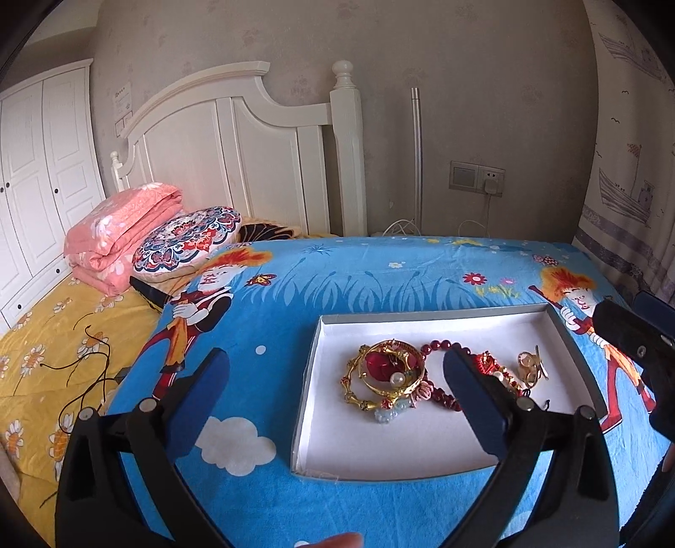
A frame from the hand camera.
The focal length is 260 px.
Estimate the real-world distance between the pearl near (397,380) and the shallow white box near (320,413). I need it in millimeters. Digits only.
76
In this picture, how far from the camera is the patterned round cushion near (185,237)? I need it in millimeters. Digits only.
626
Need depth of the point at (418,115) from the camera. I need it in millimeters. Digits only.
556
